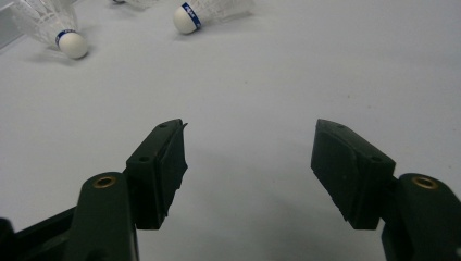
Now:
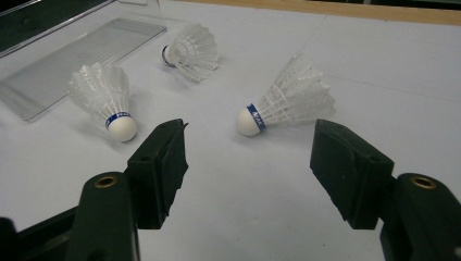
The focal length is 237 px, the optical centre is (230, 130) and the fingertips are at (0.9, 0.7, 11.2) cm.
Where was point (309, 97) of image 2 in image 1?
out of view
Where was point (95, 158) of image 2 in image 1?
[52, 76]
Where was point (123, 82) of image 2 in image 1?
[67, 4]
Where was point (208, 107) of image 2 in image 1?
[153, 24]
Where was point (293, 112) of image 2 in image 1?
[220, 8]
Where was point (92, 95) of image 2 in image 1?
[39, 18]
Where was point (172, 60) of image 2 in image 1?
out of view
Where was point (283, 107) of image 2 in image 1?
[212, 5]
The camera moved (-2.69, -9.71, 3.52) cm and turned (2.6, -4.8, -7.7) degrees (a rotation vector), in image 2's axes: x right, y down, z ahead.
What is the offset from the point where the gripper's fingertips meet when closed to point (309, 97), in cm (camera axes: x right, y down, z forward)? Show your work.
Same point in image 1: out of view, so can't triangulate
Depth ≈ 18.6 cm
Right of the camera = (x - centre x) × depth / focal length = (309 - 230) × 18.6 / 237 = 6.2 cm
Down from the camera = (y - centre y) × depth / focal length = (97 - 130) × 18.6 / 237 = -2.6 cm
Offset = (right, down, depth) - fingertips = (6.2, -2.6, 18.6) - (0.9, 0.7, 11.2) = (5.3, -3.3, 7.4) cm
Between the fingers? no
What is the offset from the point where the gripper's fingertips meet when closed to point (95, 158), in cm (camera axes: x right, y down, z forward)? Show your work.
Same point in image 1: (52, 76)
Lens distortion: small
Without the rotation = (52, 76) rotated by (-2.6, 4.8, 7.7) degrees = (90, 69)
Shift in y = 69 - 158 = -89 px
Pixels from centre = 69 - 130 = -61 px
Depth = (focal length × move down - pixels from centre × move ahead) / shift = (237 × (-9.71) - (-61) × 3.52) / (-89) = (-2301.27 - (-214.72)) / (-89) = -2086.55 / (-89) = 23.4 cm
Right of the camera = (x - centre x) × depth / focal length = (95 - 230) × 23.4 / 237 = -13.3 cm
Down from the camera = (y - centre y) × depth / focal length = (158 - 130) × 23.4 / 237 = 2.8 cm
Offset = (right, down, depth) - fingertips = (-13.3, 2.8, 23.4) - (0.9, 0.7, 11.2) = (-14.2, 2.1, 12.2) cm
Between the fingers? no
